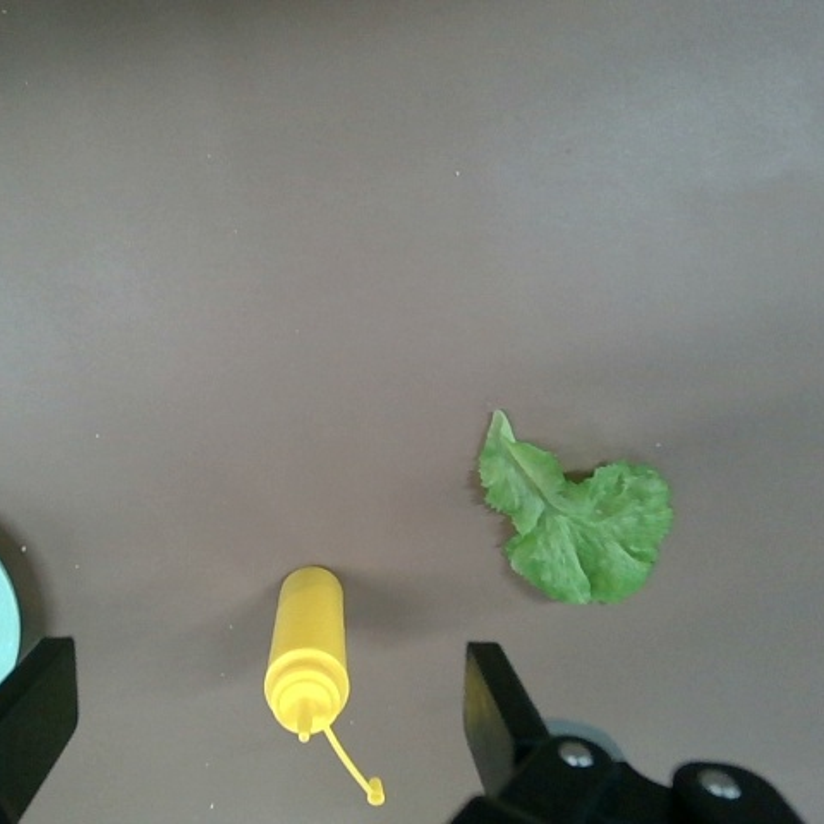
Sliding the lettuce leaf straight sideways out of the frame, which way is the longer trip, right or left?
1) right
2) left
2

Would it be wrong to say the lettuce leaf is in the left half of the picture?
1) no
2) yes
2

